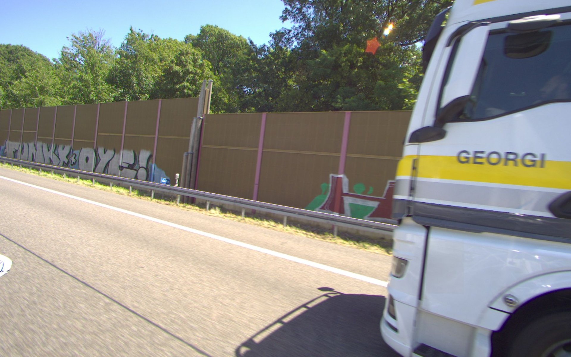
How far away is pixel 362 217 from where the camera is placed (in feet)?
35.8

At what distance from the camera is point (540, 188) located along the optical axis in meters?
2.11

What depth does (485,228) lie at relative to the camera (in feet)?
7.47

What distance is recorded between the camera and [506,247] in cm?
221

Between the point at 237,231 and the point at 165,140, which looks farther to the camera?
the point at 165,140

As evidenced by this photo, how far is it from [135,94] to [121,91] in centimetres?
149

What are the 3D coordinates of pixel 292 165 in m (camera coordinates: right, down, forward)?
(0.23, -0.84, 12.57)

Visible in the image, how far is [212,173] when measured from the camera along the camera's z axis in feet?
49.2

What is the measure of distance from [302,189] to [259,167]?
2427 mm

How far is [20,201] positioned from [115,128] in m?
15.3

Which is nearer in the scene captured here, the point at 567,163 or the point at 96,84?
the point at 567,163

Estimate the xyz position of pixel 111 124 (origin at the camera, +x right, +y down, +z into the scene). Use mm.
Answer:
(-13767, -4644, 22983)

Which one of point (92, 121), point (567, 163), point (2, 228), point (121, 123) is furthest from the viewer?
point (92, 121)

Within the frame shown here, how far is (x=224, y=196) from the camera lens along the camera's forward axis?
572 inches

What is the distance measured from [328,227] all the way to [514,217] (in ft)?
31.1

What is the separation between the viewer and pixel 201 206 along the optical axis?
1439 centimetres

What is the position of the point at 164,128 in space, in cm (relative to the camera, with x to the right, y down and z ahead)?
(-810, -371, 1947)

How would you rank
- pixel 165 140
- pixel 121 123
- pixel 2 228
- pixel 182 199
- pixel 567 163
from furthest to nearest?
pixel 121 123 → pixel 165 140 → pixel 182 199 → pixel 2 228 → pixel 567 163

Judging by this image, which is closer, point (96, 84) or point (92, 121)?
point (92, 121)

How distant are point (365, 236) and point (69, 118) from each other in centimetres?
2870

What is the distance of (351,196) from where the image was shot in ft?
36.5

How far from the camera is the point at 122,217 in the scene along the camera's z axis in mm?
8492

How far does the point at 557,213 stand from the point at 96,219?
8.98 metres
